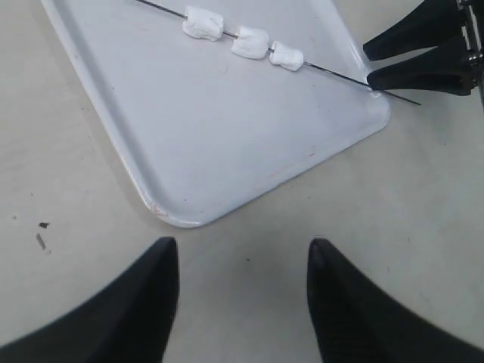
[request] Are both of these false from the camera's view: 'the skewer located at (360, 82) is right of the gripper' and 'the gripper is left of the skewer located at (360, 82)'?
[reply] No.
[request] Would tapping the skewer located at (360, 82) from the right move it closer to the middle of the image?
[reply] Yes.
